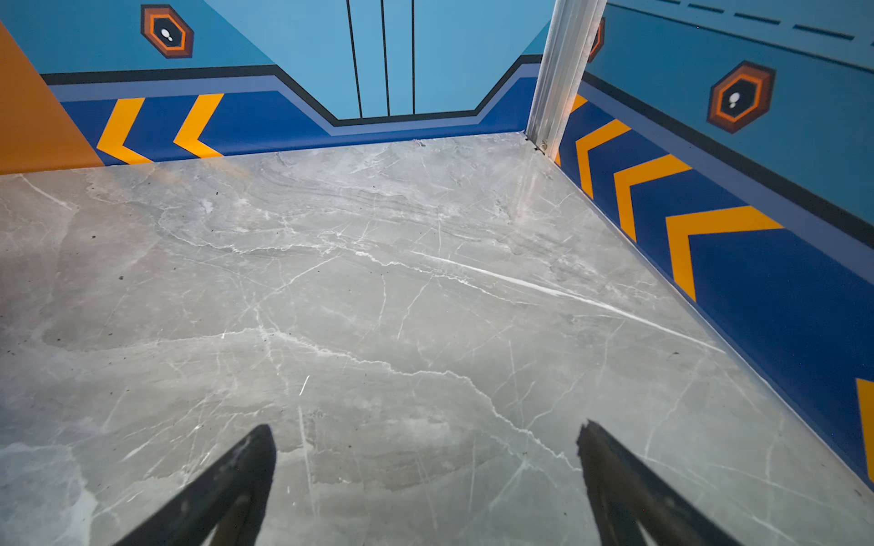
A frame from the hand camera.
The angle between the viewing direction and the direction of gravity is 43 degrees.
